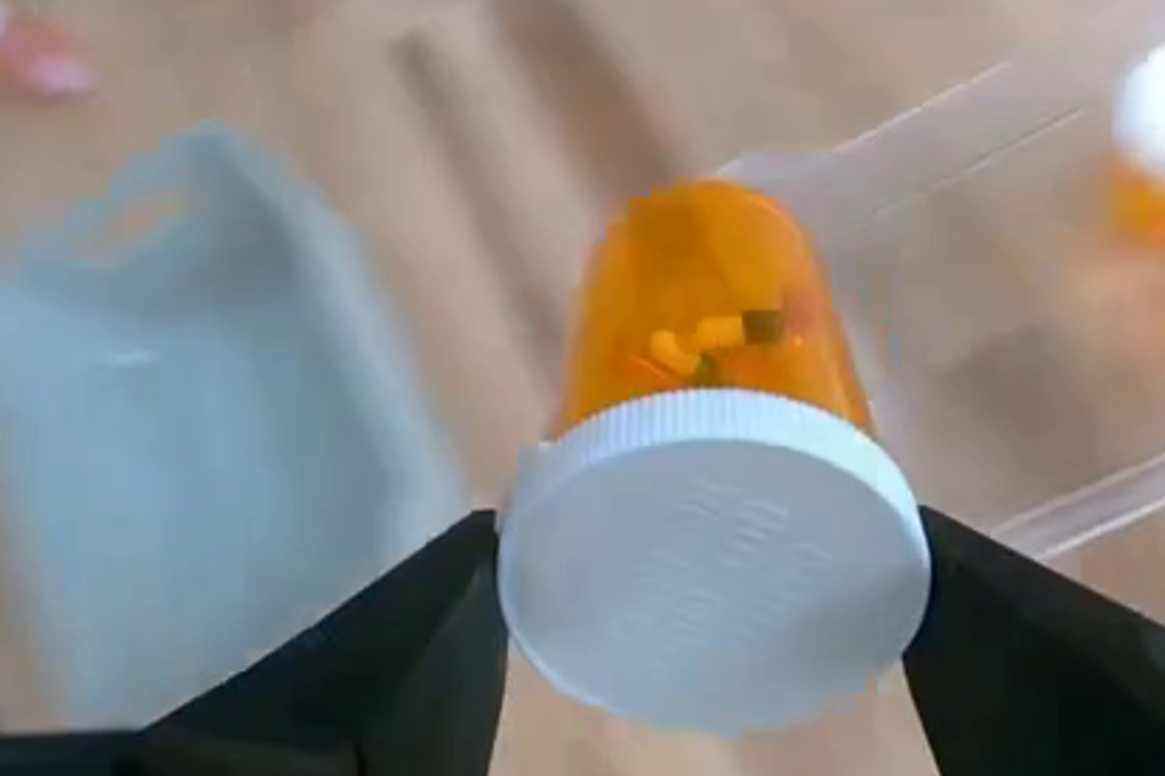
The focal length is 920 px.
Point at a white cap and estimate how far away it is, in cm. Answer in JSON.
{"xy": [715, 562], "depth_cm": 8.8}
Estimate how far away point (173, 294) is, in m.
0.390
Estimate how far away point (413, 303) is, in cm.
38.4
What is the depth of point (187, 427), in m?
0.402
